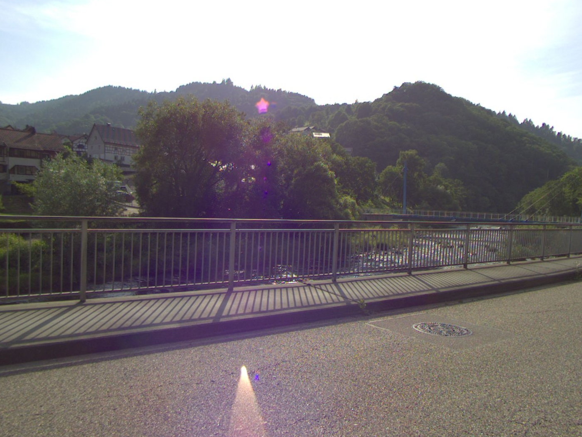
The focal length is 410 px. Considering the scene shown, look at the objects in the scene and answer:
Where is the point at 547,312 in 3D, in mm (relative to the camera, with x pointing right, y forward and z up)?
(4242, 7160, -1499)

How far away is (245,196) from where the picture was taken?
5100cm

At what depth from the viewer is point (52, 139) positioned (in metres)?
67.5

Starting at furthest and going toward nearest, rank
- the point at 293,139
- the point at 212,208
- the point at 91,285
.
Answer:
the point at 293,139
the point at 212,208
the point at 91,285

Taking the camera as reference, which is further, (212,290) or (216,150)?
(216,150)

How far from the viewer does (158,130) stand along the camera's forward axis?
45758 millimetres

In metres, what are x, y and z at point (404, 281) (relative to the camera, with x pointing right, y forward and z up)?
(2.28, 8.53, -1.22)

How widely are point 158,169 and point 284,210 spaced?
19.7 m

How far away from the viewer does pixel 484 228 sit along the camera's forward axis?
12.0m

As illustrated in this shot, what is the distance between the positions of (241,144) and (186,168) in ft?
22.7

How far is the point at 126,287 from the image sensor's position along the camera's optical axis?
609 cm

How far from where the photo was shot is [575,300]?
836 cm

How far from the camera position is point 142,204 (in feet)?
144

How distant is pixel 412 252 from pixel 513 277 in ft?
7.72

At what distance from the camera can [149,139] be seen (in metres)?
43.7

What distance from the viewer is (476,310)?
712cm

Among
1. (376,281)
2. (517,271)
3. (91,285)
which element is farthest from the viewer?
(517,271)

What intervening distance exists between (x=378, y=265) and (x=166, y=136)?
41.3 metres

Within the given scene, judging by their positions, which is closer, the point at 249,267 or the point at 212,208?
the point at 249,267

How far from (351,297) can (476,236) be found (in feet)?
21.2

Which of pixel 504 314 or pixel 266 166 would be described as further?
pixel 266 166

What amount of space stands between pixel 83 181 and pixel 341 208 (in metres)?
33.8

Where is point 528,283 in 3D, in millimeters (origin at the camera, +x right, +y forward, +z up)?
(5677, 10314, -1502)
